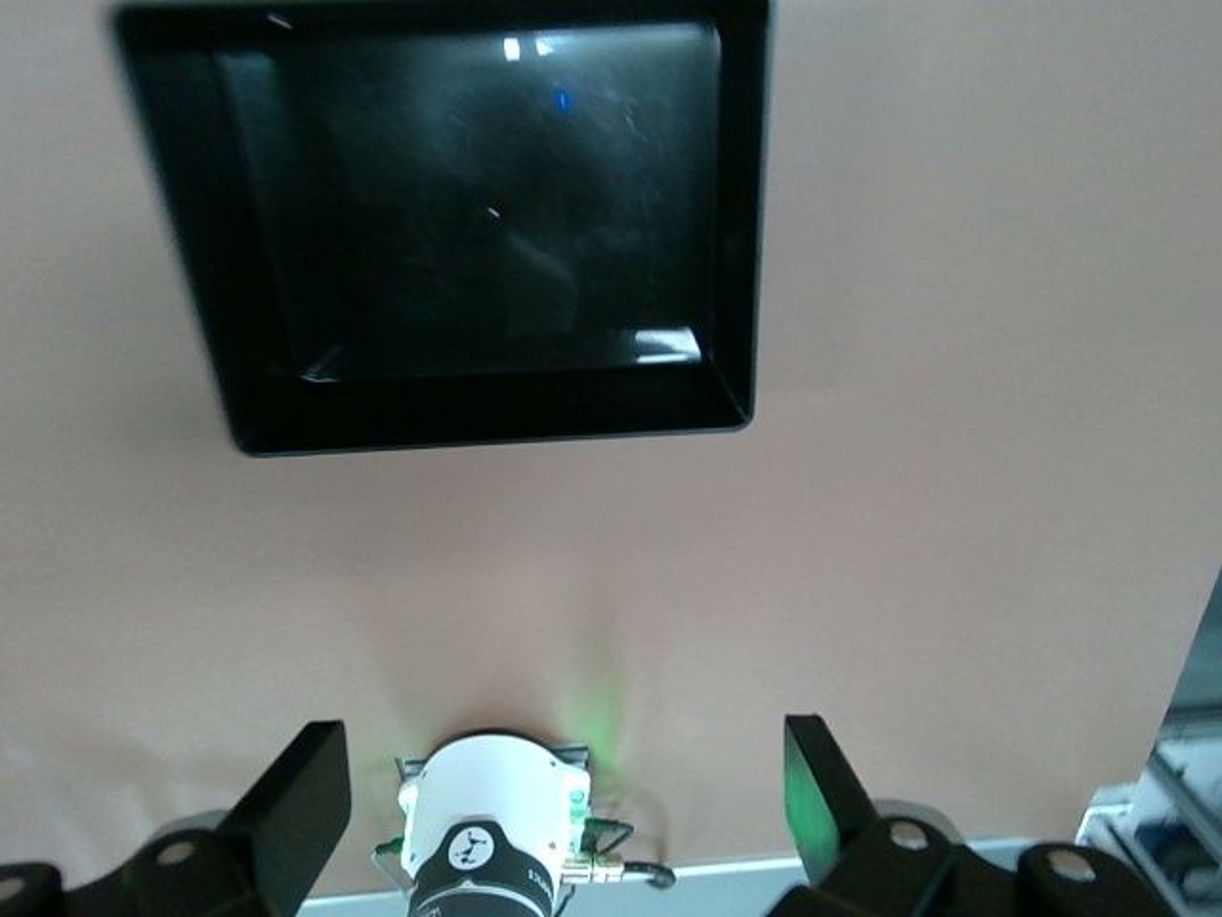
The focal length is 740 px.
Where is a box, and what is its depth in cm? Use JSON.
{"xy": [468, 409], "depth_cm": 49.2}
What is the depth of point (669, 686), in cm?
68.6
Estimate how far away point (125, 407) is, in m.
0.54
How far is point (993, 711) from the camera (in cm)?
71.7
